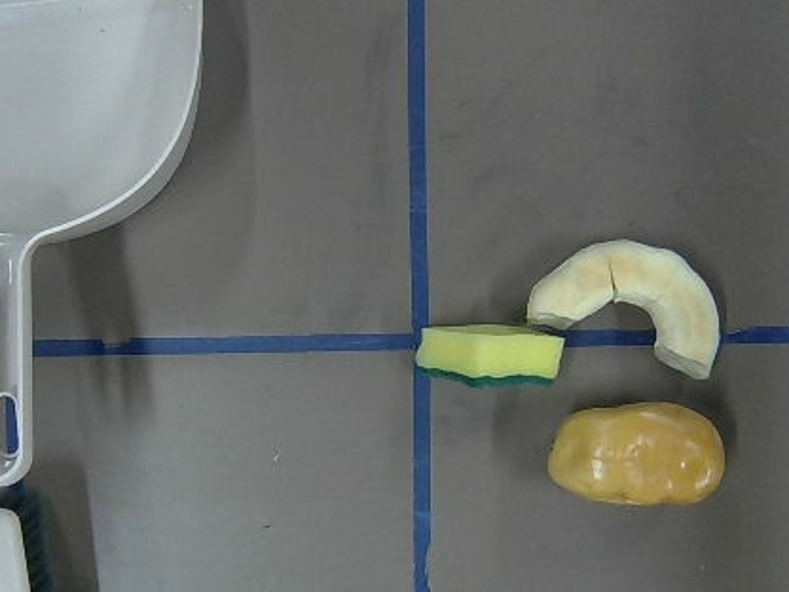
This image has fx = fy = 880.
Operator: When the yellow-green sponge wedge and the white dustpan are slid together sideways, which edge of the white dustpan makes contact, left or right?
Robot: right
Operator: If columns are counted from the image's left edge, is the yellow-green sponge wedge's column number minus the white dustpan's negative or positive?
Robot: positive
